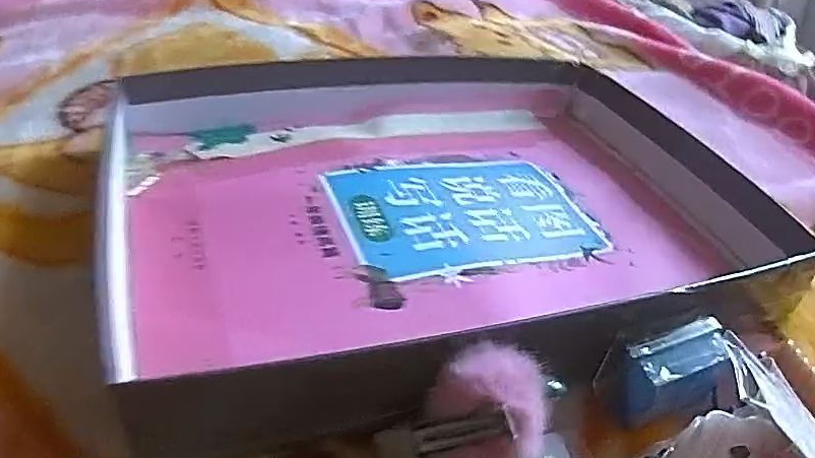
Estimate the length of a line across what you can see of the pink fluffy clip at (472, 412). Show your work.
Actual size ≈ 3.4 cm
Opposite edges: (424, 412), (547, 412)
Apparent size = 547 − 424 = 123 px
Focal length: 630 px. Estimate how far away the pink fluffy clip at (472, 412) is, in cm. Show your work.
Distance from the camera = focal length × actual size / apparent size = 630 × 3.4 / 123 = 17.4 cm
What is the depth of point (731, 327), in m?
0.234
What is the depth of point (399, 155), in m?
0.329
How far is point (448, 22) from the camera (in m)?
0.546
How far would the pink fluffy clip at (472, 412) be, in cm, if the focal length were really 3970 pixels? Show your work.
Distance from the camera = focal length × actual size / apparent size = 3970 × 3.4 / 123 = 109.7 cm
